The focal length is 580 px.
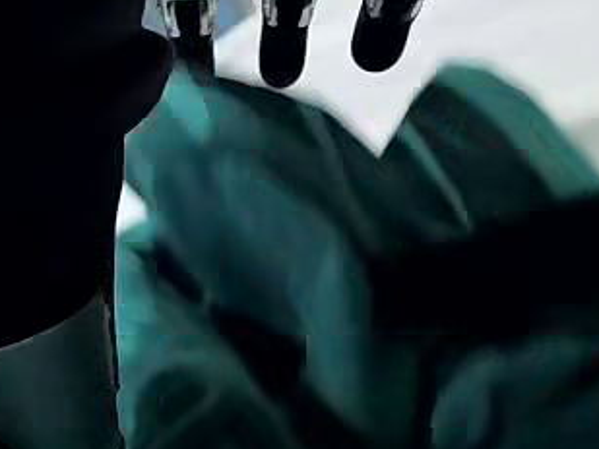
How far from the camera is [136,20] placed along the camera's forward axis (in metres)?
0.059

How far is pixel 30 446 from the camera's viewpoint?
73 mm

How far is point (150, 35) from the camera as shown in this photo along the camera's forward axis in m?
0.062

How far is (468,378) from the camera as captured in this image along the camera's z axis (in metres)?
0.114

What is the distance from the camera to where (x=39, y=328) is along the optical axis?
66 mm

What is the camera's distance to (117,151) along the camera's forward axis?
2.51 inches

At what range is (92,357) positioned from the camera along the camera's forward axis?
7.4 centimetres

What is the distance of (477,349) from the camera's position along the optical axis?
0.116 m

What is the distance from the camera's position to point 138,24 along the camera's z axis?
59mm
